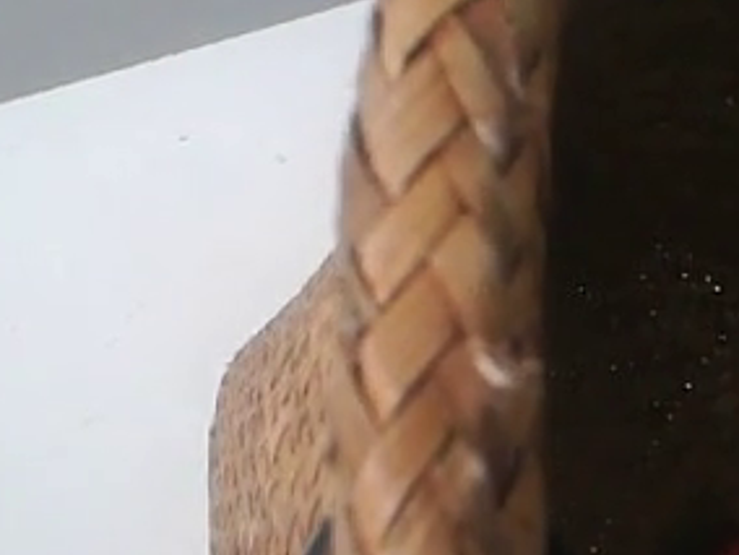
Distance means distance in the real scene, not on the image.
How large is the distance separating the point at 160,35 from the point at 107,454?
381 mm

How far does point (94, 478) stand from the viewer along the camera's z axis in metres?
0.43

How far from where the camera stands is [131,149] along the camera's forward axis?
0.56 m

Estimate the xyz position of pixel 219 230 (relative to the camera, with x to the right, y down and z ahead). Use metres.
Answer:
(-0.060, -0.019, 0.519)

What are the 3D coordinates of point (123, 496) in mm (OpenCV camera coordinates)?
(-81, 72, 427)

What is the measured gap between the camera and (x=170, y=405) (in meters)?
0.45

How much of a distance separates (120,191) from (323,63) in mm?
126

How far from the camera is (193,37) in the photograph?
0.77 metres

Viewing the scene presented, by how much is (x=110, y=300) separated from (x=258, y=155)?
0.10 m

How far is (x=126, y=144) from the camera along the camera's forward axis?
1.832 feet

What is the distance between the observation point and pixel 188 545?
0.41 metres

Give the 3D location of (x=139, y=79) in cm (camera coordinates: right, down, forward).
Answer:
(-10.6, -9.1, 59.2)

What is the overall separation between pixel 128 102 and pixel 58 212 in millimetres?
78

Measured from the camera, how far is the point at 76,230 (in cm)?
51.7

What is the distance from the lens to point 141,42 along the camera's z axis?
2.478 feet

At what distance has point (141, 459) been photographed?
17.22 inches
